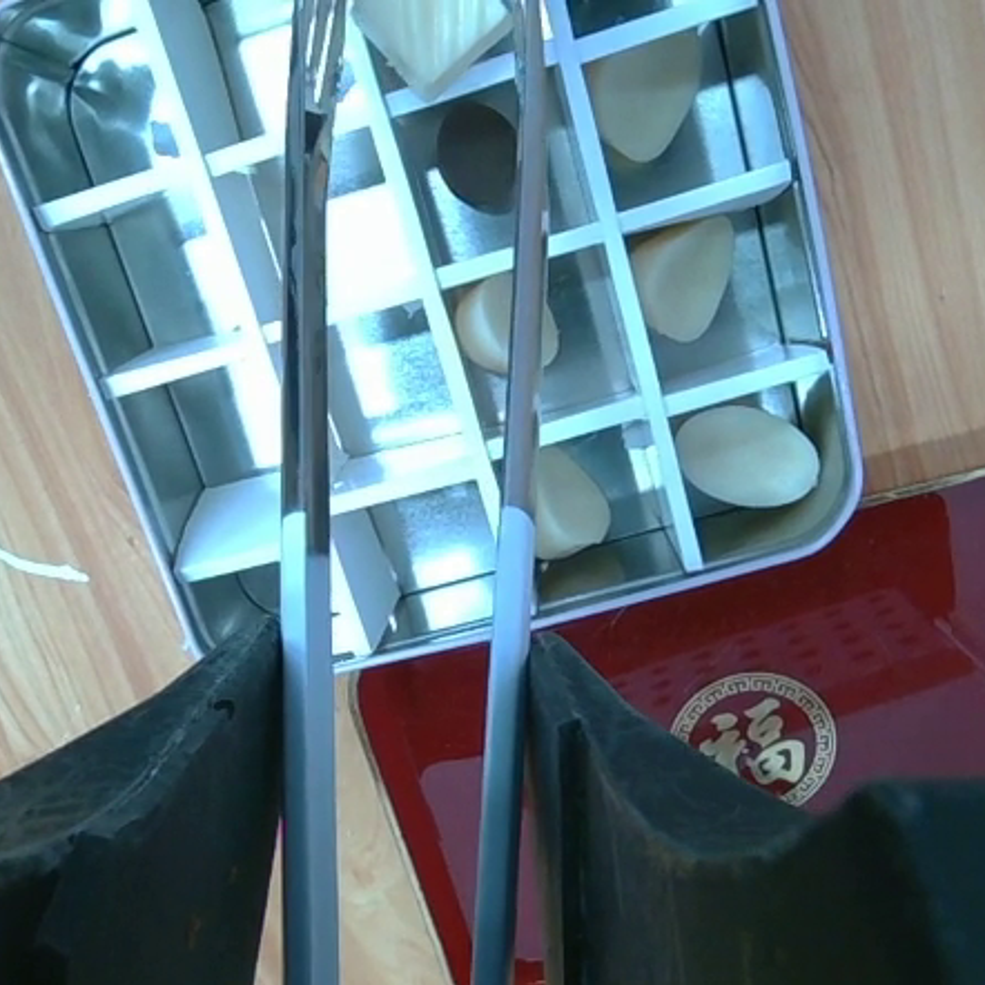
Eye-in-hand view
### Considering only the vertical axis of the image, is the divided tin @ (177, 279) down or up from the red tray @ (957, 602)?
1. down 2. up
2.

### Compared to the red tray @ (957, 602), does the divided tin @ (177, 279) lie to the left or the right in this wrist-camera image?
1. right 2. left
2.

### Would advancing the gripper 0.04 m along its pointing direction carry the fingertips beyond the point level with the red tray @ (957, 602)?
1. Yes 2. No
2.

